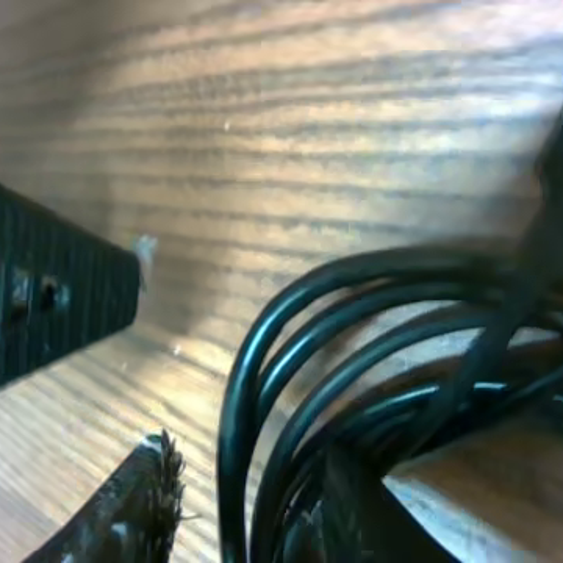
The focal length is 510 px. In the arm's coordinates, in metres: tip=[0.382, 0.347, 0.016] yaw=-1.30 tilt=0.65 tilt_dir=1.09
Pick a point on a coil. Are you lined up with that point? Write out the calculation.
Coil: pixel (418, 376)
Spot straight below the gripper: (292, 441)
Gap right in the image ~ 0.024 m
Gap up in the image ~ 0.015 m
Image right, in the arm's axes = (cos(yaw), sin(yaw)) = (cos(-1.30), sin(-1.30)) = (0.267, -0.964)
Image up, in the arm's axes = (-sin(yaw), cos(yaw)) = (0.964, 0.267)
Move = gap right * image right + gap up * image up = 0.024 * (0.267, -0.964) + 0.015 * (0.964, 0.267) = (0.021, -0.019) m
New position = tip + move = (0.382, 0.347) + (0.021, -0.019) = (0.403, 0.328) m
Distance to move = sqrt(0.021**2 + (-0.019)**2) = 0.028 m
Lined up (within 0.02 m)? 0.028 >= 0.02, so no
